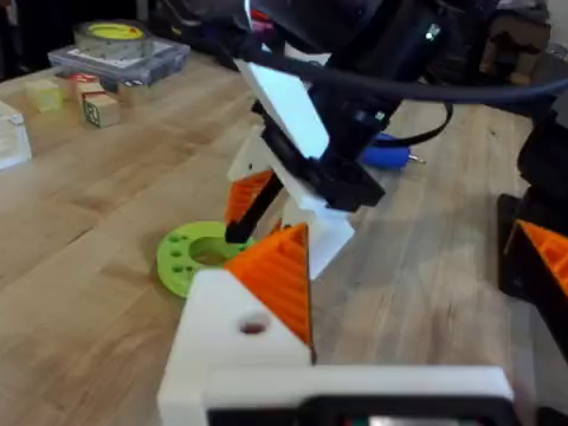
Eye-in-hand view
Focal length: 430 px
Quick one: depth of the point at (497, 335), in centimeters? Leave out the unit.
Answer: 37.2
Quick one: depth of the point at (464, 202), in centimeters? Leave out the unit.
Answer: 55.0
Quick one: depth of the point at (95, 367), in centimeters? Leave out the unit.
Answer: 30.1
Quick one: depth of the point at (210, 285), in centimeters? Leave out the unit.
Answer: 14.7
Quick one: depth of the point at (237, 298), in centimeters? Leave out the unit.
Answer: 14.2
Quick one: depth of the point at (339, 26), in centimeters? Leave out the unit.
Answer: 24.8
